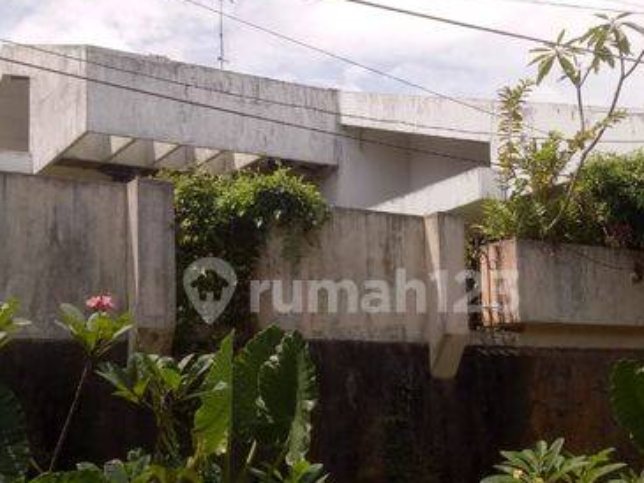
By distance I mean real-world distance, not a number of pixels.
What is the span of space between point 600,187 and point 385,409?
145 inches

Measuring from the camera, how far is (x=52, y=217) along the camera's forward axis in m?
7.80

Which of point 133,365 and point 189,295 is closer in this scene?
point 133,365

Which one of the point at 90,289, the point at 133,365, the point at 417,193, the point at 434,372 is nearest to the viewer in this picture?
the point at 133,365

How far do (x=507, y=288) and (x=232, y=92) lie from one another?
1014cm

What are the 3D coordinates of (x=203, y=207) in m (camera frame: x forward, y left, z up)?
(8.44, 0.98, 0.28)

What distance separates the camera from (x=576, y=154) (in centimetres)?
1077

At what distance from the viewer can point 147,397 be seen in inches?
284

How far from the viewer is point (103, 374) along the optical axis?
6.39 metres

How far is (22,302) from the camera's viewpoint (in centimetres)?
756

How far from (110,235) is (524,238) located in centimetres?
433

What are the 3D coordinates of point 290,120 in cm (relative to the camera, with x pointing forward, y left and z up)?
(1933, 60, 230)

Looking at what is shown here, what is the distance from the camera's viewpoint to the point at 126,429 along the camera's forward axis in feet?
25.4

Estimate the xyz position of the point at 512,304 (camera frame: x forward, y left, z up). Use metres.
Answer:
(9.85, -1.88, -0.62)

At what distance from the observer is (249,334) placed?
27.9 feet

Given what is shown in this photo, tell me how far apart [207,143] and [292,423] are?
39.8 ft

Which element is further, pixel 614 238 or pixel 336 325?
pixel 614 238

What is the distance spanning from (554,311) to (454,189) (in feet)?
19.5

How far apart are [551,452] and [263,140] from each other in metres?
12.3

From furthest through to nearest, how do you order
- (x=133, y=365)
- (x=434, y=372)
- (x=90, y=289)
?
(x=434, y=372) → (x=90, y=289) → (x=133, y=365)

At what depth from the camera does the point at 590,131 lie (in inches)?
419

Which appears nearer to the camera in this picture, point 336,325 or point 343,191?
point 336,325

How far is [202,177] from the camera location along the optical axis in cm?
864
